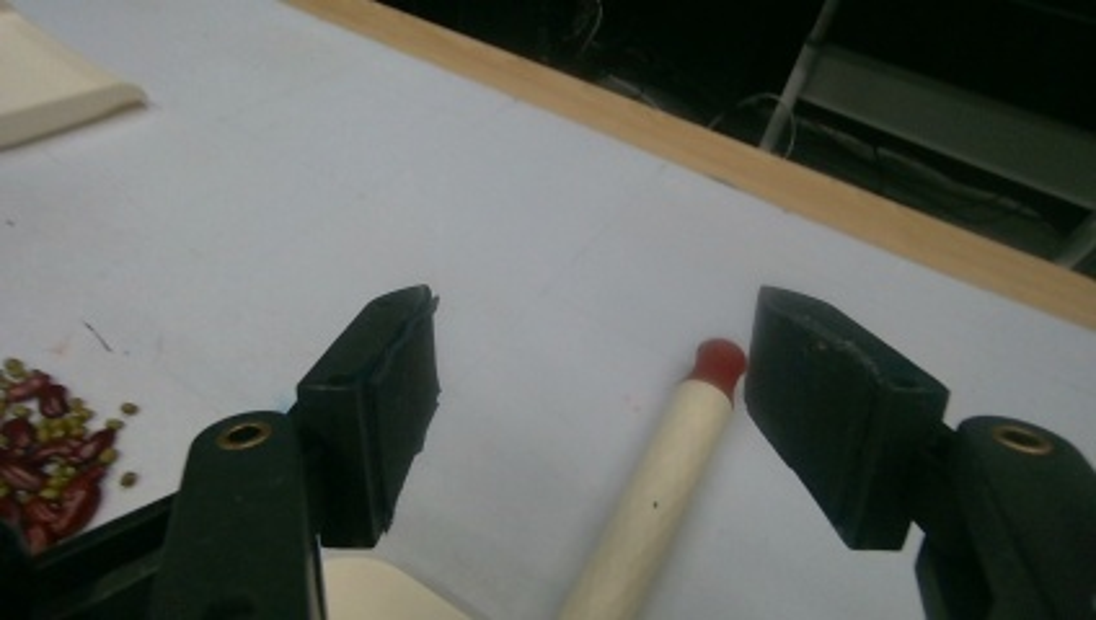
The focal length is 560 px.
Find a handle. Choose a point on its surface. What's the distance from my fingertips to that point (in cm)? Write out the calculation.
Where the fingertips would meet: at (591, 342), depth ≈ 11.2 cm
Handle: at (655, 486), depth ≈ 19.7 cm
Ahead = object depth − fingertip depth = 19.7 − 11.2 = 8.5 cm
Right of the fingertips ≈ 2.9 cm
Down from the fingertips ≈ 5.6 cm
Straight-line distance = √(ahead² + right² + down²) = √(8.5² + 2.9² + 5.6²) = 10.6 cm
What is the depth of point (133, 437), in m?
0.199
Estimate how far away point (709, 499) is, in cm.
20.8
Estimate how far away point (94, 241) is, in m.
0.263
